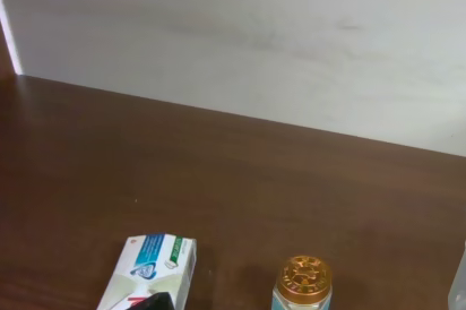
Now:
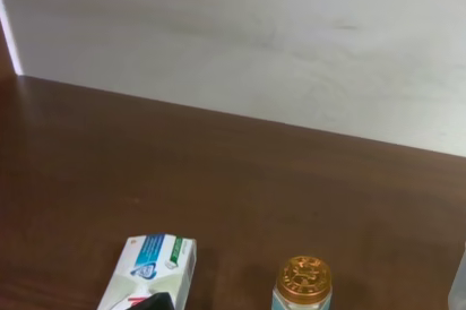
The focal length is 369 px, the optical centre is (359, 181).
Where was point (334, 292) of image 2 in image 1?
[334, 291]
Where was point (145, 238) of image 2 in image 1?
[145, 237]
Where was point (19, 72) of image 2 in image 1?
[19, 72]
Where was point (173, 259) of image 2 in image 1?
[173, 259]
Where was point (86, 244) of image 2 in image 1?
[86, 244]
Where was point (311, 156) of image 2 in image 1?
[311, 156]
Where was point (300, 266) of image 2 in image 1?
[300, 266]
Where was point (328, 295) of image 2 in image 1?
[328, 295]
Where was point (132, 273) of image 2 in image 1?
[132, 273]
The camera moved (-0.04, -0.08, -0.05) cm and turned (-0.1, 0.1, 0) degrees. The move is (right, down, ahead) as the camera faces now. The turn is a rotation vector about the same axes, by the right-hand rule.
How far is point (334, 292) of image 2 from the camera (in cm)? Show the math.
In image 1: (334, 291)
Lens distortion: small
Corrected for the turn = (334, 291) rotated by (0.1, -0.1, 0) degrees = (333, 290)
Parallax in y = 290 - 292 = -2 px, too small to triangulate
Depth ~ 32.2 cm
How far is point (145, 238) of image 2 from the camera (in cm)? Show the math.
In image 1: (145, 237)
Lens distortion: small
Corrected for the turn = (145, 237) rotated by (0.1, -0.1, 0) degrees = (144, 236)
Parallax in y = 236 - 238 = -2 px, too small to triangulate
Depth ~ 29.5 cm
